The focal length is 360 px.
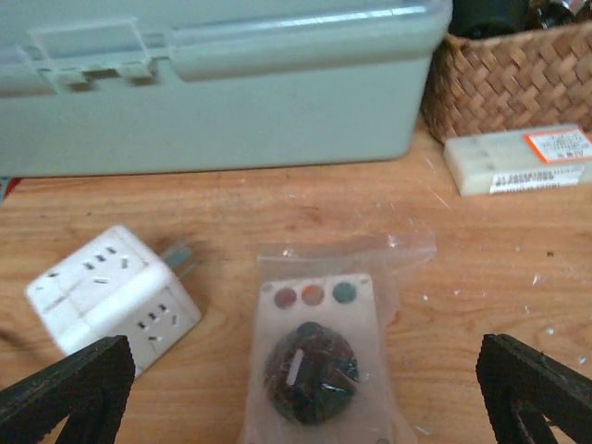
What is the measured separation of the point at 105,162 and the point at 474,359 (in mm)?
311

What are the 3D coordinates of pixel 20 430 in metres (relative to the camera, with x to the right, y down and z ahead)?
(-0.048, 0.035, 0.061)

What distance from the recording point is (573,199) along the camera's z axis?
0.24 metres

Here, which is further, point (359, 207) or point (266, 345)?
point (359, 207)

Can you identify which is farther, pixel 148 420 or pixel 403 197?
pixel 403 197

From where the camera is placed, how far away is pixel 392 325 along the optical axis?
0.660 ft

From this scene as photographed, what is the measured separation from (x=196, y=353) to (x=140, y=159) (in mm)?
178

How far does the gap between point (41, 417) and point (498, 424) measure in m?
0.10

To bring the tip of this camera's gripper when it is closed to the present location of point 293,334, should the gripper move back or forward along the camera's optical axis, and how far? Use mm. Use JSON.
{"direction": "forward", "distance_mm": 49}

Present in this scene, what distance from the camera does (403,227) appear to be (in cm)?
24.7

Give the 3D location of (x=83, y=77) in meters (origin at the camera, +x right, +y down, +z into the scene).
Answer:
(-0.143, -0.097, 0.233)

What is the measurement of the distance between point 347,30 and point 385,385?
184 mm

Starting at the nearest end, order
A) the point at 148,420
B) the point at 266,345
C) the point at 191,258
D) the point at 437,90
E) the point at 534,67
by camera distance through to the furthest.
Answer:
the point at 266,345 → the point at 148,420 → the point at 191,258 → the point at 534,67 → the point at 437,90

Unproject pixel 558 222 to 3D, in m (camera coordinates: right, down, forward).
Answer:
(0.167, -0.003, 0.232)

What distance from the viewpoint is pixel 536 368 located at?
0.07 metres

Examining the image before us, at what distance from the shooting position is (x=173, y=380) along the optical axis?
196 millimetres

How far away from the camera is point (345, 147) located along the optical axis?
278mm

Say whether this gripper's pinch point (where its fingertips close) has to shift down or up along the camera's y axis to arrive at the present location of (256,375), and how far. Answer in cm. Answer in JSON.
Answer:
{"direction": "down", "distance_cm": 2.8}

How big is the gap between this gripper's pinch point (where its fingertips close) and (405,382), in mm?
109

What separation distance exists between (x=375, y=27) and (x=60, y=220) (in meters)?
0.28

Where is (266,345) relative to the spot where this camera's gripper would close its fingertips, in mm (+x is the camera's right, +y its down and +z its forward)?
(-17, 20, 66)

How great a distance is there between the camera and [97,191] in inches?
12.58

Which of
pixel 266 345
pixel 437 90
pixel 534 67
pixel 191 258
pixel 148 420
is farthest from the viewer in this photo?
pixel 437 90

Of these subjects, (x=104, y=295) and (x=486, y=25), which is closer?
(x=104, y=295)

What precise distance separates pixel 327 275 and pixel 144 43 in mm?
178

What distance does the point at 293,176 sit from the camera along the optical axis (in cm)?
29.7

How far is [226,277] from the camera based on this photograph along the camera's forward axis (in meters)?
0.24
